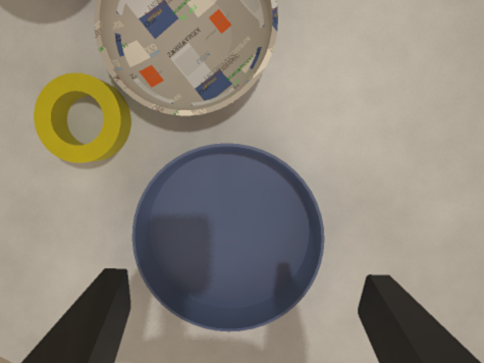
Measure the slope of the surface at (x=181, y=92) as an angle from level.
36 deg

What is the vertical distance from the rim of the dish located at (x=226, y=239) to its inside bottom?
0.019 m

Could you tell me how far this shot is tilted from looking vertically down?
6 deg

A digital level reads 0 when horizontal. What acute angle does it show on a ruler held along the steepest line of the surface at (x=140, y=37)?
33 deg

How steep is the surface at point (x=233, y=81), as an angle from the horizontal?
43 deg

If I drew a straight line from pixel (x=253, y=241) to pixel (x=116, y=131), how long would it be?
0.107 m

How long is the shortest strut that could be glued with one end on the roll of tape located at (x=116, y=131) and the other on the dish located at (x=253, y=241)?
0.032 m

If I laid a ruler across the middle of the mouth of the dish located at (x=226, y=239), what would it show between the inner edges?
0.109 m

